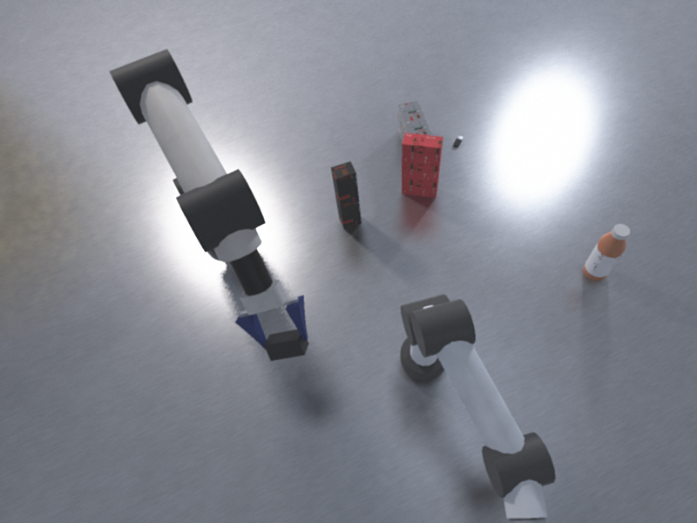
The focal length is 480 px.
* **closest between the bottle at (606, 253) and the surface at (443, 180):** the bottle at (606, 253)
* **the surface at (213, 186) compared to the box at (347, 194), nearer:** the surface at (213, 186)
* **the surface at (344, 228) observed depth:** 120.6 cm
* **the block at (286, 345) to the surface at (419, 369) straight line:** 29.6 cm
* **the block at (286, 345) camera range:** 81.5 cm
* **the surface at (185, 234) camera depth:** 124.3 cm
* **the surface at (425, 91) distance from viewpoint:** 146.1 cm
* **depth of the surface at (419, 369):** 96.3 cm
